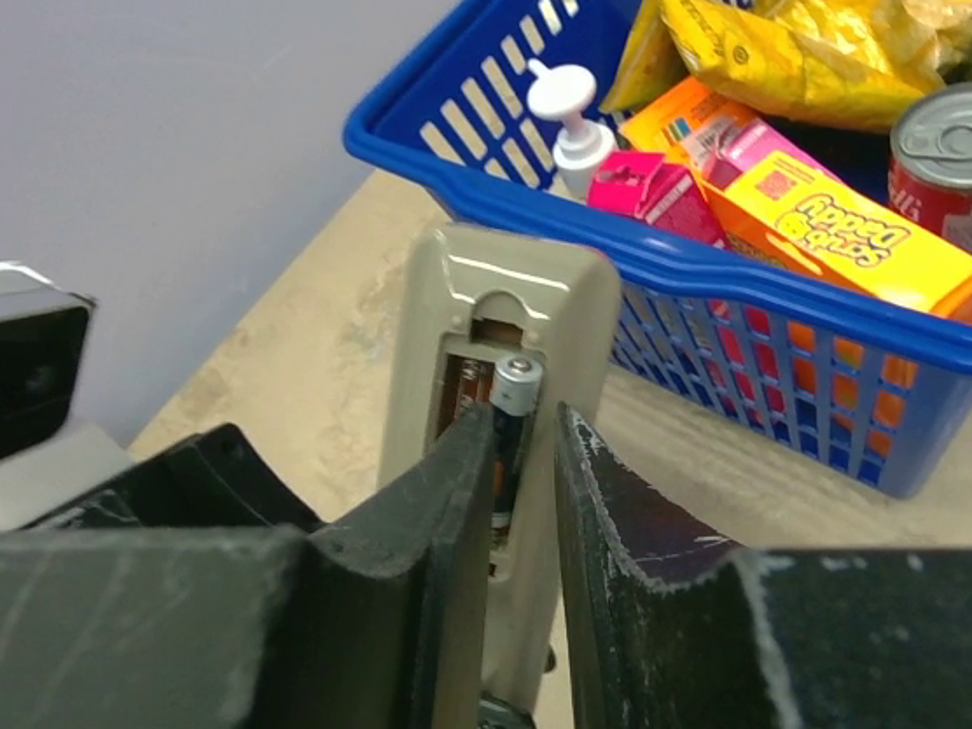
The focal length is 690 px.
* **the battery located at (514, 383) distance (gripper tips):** 1.2 cm.
